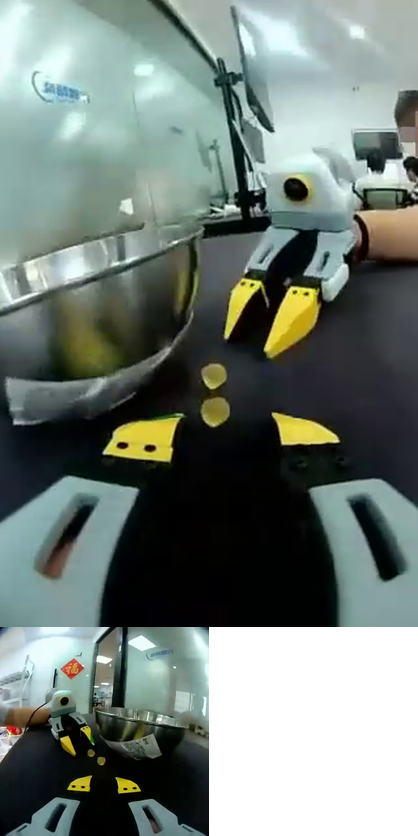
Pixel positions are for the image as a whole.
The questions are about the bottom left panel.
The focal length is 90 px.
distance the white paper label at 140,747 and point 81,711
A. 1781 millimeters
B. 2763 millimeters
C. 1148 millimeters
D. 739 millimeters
A. 1781 millimeters
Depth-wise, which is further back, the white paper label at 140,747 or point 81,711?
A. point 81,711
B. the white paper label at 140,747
A. point 81,711
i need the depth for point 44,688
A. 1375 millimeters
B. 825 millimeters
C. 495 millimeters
A. 1375 millimeters
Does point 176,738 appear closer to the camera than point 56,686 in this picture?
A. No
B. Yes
B. Yes
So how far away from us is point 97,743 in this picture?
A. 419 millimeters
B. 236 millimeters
B. 236 millimeters
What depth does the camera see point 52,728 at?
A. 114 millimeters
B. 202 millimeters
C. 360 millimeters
B. 202 millimeters
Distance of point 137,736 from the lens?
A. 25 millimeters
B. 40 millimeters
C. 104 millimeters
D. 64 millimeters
C. 104 millimeters
